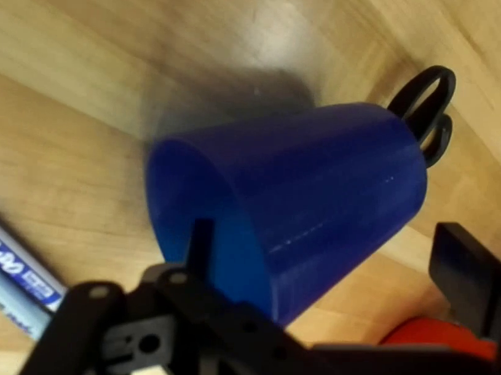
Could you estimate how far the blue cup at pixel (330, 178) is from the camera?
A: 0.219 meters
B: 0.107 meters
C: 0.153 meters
C
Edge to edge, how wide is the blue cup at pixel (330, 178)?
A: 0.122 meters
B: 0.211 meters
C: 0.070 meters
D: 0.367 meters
C
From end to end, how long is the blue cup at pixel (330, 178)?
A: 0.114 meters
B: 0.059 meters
A
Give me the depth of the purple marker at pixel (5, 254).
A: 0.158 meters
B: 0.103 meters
A
